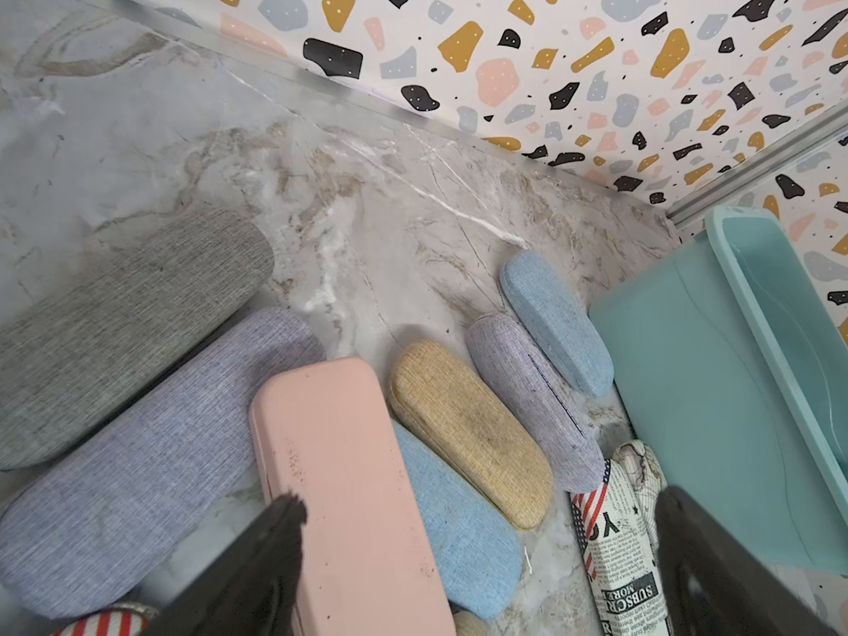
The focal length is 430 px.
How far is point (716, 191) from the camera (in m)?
0.75
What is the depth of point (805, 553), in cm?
30.2
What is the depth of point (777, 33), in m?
0.49
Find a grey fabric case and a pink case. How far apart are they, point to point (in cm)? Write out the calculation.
Grey fabric case: at (25, 393), depth: about 18.4 cm
Pink case: at (329, 457), depth: about 22.3 cm
Gap across the image: about 12.5 cm
Depth gap = 22.3 - 18.4 = 3.9 cm
Straight-line distance = sqrt(gap across the image^2 + depth gap^2) = sqrt(12.5^2 + 3.9^2) = 13.1 cm
